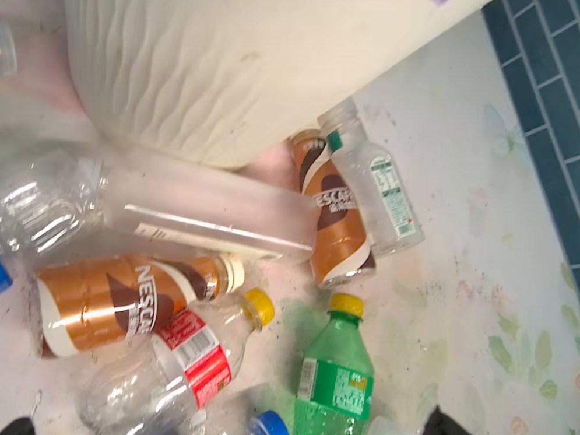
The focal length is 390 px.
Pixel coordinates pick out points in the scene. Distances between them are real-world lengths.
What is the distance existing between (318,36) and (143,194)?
17.3 cm

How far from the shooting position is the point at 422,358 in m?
0.470

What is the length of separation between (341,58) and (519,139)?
0.595 meters

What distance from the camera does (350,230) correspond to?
374 millimetres

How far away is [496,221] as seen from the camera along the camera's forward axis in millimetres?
603

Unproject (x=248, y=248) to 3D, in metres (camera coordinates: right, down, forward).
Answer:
(-0.038, 0.025, 0.333)

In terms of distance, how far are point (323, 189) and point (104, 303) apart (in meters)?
0.220

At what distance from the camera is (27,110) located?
0.976ft

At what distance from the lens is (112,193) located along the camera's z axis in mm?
272

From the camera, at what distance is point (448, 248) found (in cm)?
53.6

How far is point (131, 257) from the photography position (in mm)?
271

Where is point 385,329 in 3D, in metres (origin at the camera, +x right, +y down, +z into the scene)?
(0.099, 0.114, 0.451)

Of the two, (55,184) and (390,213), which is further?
(390,213)

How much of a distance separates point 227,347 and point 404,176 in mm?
333

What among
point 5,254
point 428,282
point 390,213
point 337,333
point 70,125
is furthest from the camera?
point 428,282

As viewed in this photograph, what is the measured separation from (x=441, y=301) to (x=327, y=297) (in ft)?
0.541

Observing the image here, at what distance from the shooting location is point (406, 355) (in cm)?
45.8

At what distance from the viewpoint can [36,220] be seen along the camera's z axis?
0.245 m

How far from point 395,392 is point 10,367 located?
0.364 m

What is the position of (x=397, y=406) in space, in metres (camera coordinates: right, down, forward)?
(0.106, 0.183, 0.436)

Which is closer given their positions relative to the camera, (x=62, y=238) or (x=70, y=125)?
(x=62, y=238)

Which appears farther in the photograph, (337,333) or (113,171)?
(337,333)

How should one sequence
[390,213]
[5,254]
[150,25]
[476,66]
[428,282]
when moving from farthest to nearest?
[476,66], [428,282], [390,213], [5,254], [150,25]
